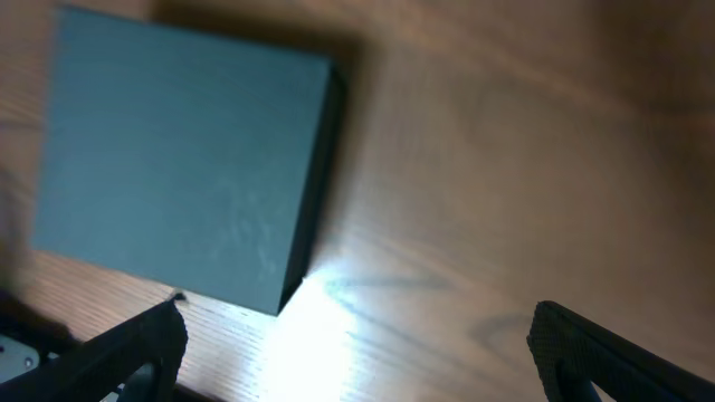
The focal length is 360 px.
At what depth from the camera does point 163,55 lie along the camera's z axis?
24.9 cm

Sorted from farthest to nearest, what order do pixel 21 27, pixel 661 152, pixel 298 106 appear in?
pixel 21 27 → pixel 661 152 → pixel 298 106

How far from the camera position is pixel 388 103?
320 millimetres

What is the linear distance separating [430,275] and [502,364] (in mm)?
105

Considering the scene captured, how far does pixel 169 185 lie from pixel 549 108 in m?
0.308

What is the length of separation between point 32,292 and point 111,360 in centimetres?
43.1

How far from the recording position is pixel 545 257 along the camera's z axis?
316 mm

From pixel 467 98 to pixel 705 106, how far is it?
0.616 feet

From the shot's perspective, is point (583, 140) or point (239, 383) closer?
point (583, 140)

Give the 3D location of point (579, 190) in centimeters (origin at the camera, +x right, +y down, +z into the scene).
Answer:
(19.2, -0.8, 30.8)

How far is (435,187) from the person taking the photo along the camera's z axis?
322mm

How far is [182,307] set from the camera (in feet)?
1.184

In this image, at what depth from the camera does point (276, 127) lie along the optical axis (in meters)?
0.246

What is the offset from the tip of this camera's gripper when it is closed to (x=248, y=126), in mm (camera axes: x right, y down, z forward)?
(-72, -85, 153)

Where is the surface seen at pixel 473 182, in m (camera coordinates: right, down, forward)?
(0.104, -0.015, 0.318)

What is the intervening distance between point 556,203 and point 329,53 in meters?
0.238

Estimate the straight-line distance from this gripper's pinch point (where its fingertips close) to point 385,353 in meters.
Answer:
0.272

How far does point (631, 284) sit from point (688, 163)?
11.0cm

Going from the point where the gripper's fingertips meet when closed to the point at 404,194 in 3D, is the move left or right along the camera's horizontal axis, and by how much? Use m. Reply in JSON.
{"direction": "right", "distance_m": 0.046}

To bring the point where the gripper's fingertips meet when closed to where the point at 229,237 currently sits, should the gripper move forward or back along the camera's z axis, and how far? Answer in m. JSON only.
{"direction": "forward", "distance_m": 0.162}

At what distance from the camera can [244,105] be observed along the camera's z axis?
0.247 metres

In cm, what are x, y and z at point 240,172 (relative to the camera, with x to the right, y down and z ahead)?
(-7.9, -1.9, 25.1)

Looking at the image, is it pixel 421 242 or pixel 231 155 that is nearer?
pixel 231 155

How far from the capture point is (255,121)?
0.811 ft

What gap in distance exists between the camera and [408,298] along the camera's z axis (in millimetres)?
334

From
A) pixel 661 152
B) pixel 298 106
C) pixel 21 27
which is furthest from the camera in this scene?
pixel 21 27

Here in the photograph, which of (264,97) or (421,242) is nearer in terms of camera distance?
(264,97)
